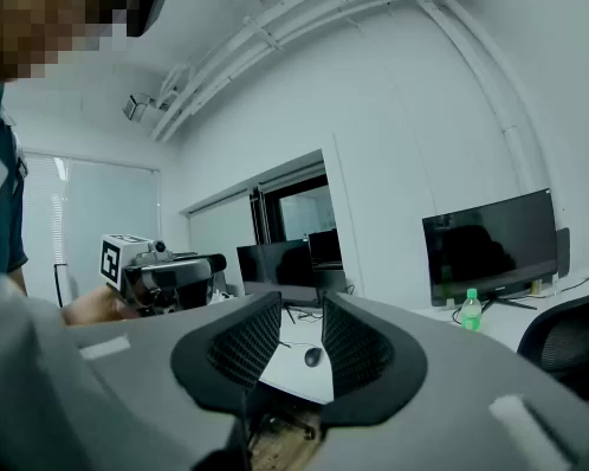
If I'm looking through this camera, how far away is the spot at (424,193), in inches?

32.1 in from the camera.

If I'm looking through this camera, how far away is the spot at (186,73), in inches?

53.8 in from the camera.

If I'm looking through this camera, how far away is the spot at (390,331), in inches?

2.6 in from the camera.

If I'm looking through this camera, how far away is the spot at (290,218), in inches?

61.9 in from the camera.

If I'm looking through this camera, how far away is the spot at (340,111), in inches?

39.7 in from the camera.

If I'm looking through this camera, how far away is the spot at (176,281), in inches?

7.5 in from the camera.

